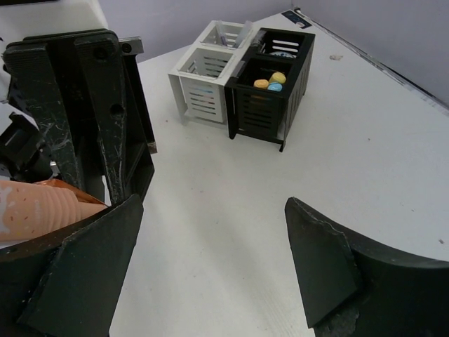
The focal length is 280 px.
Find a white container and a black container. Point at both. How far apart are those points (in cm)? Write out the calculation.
White container: at (187, 82), depth ≈ 48.3 cm
Black container: at (261, 114), depth ≈ 47.5 cm
Difference across the image ≈ 14.1 cm
Depth difference = 48.3 - 47.5 = 0.8 cm
Distance = √(difference across the image² + depth difference²) = √(14.1² + 0.8²) = 14.1 cm
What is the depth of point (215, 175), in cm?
50.6
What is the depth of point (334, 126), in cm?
54.7
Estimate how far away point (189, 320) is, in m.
0.373
